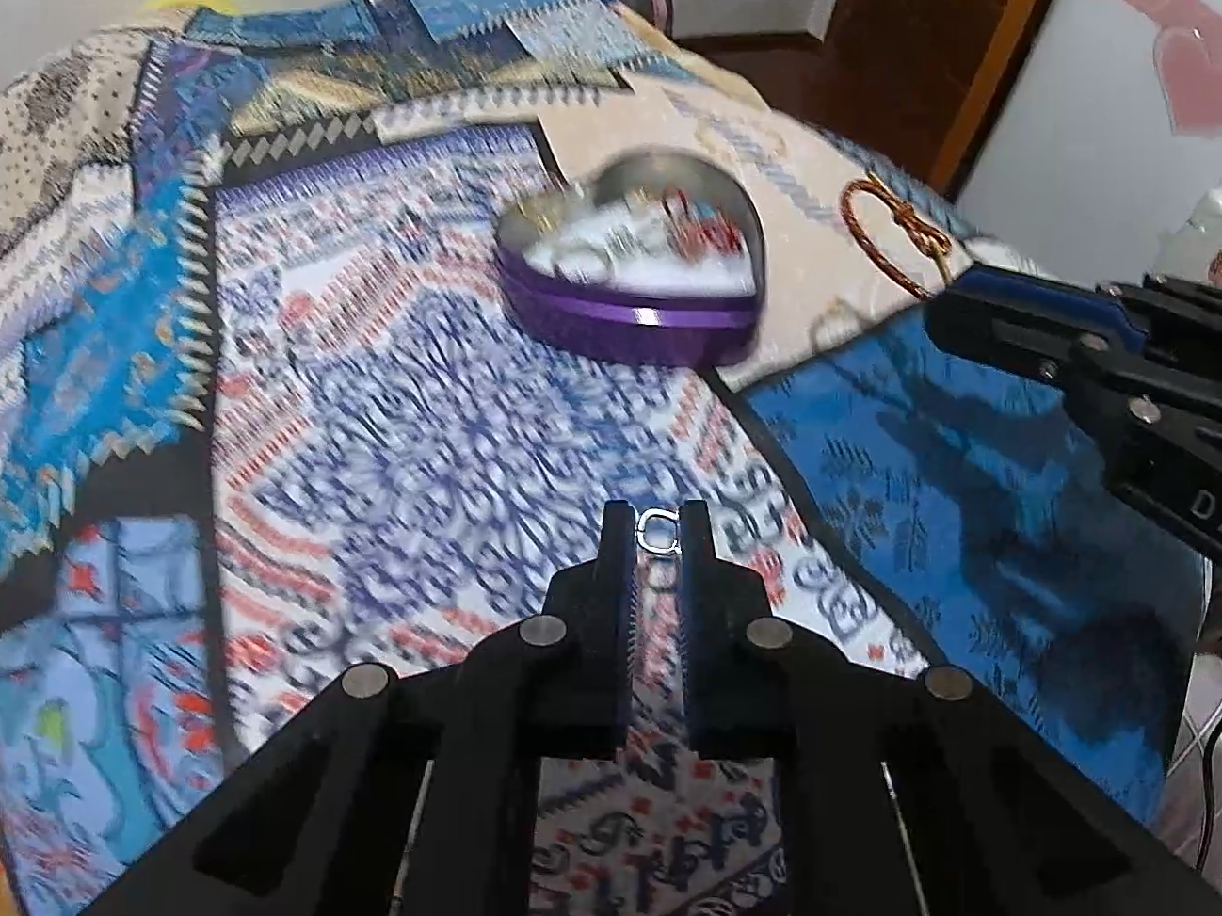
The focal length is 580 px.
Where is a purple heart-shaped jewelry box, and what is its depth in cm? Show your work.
Pixel: (598, 322)
Edge pixels: (496, 258), (764, 258)
Span in pixels = 764 - 496 = 268 px
Real span: about 9.1 cm
Distance = focal length * real span / span in pixels = 580 * 9.1 / 268 = 19.7 cm
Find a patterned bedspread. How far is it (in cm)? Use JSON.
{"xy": [273, 444], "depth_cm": 15.4}
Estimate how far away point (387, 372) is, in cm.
18.3
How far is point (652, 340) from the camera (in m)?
0.187
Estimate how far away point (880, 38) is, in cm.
167.4
